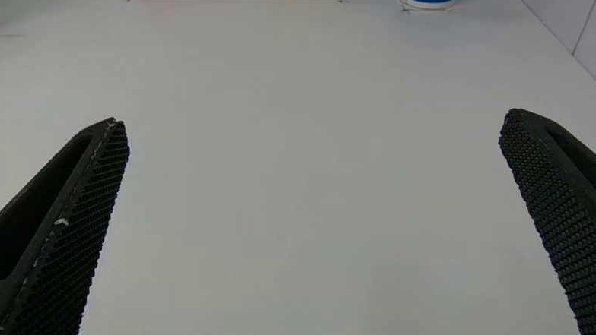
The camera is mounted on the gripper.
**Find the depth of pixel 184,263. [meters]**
about 0.263 meters

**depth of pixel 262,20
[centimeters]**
about 49.2 centimeters

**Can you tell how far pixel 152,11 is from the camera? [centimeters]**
about 50.2 centimeters

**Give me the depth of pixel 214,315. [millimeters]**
about 239 millimeters

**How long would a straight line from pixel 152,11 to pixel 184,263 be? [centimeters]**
about 33.4 centimeters

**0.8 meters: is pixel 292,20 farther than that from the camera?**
no

